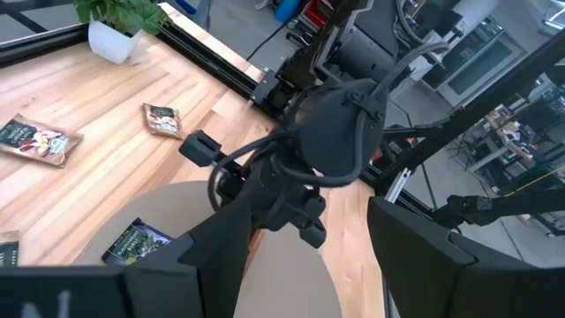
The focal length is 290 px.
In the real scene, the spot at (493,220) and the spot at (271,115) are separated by 66cm, point to point.
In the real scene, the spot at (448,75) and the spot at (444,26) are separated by 170cm, point to point.
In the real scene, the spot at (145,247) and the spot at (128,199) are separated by 7cm, point to point.
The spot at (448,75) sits 486cm from the camera.
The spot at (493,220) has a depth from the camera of 76cm.
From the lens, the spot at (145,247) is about 35cm away.
